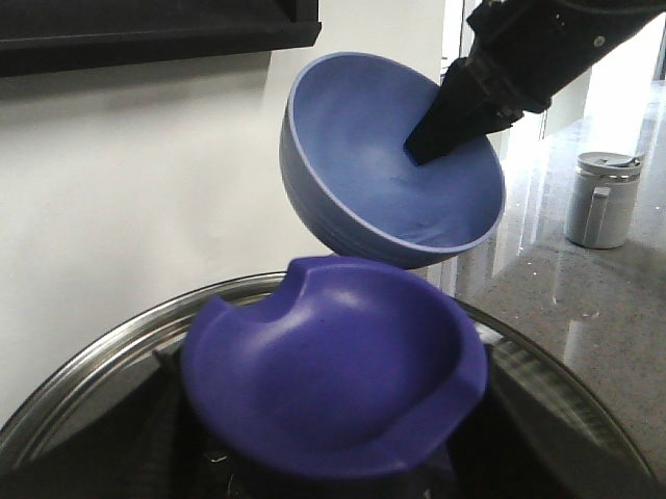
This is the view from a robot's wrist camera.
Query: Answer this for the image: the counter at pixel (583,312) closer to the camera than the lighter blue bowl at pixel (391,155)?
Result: no
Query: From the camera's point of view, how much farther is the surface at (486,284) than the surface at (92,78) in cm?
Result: roughly 24.6 cm
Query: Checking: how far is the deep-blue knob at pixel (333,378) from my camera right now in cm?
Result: roughly 8.9 cm
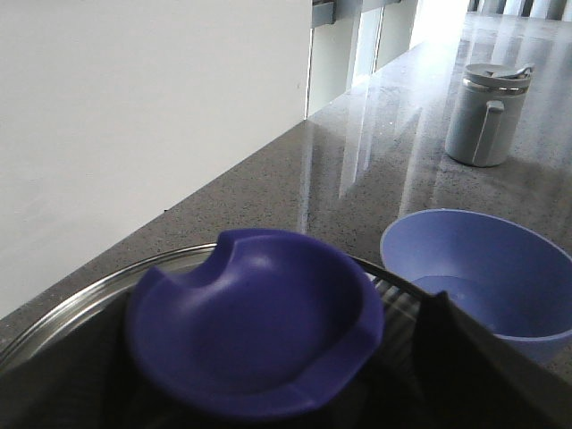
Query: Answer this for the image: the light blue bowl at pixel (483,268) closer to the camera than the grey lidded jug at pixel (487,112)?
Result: yes
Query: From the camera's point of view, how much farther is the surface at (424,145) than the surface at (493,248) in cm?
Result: roughly 29.3 cm
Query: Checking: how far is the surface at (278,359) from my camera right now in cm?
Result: roughly 10.0 cm
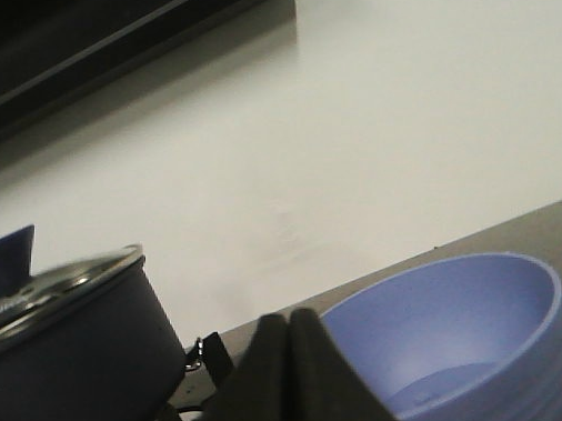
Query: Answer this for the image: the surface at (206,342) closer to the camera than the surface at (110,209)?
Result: yes
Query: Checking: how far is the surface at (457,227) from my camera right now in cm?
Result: roughly 58.1 cm
